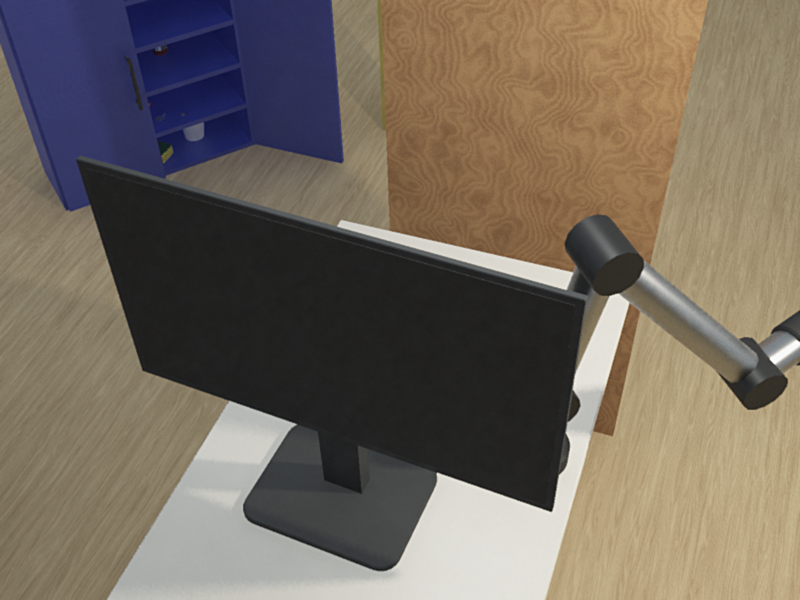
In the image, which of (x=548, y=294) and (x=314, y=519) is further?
(x=314, y=519)

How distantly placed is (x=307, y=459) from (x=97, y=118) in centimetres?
167.0

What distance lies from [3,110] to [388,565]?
8.257 ft

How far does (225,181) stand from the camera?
9.522ft

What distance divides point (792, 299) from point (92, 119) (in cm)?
189.5

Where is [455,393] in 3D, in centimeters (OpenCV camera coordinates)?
(5.9, 9.9, 105.0)

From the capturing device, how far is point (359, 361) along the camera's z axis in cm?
108.1

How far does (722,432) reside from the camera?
2227 mm

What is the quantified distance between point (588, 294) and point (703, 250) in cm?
166.2

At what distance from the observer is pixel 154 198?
103.6cm

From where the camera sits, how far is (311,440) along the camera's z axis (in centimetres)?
135.3

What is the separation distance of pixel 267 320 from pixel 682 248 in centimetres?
180.9

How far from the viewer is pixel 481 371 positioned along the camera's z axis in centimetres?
100.8

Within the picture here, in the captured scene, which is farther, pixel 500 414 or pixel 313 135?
pixel 313 135

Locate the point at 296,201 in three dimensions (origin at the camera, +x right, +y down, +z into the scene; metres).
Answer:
(-0.296, -0.281, 2.831)

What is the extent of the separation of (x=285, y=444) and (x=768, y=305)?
1.595 metres

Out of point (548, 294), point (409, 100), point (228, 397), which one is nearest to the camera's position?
point (548, 294)

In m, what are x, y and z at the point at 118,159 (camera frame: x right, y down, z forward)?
(-0.793, -0.396, 2.790)

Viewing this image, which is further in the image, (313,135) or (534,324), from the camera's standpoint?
(313,135)

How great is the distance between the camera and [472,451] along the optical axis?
1.108 m

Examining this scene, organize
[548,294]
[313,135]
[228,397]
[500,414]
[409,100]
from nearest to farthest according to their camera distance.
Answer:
1. [548,294]
2. [500,414]
3. [228,397]
4. [409,100]
5. [313,135]

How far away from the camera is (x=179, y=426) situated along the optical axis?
7.450ft

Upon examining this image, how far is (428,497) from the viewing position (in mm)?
1287
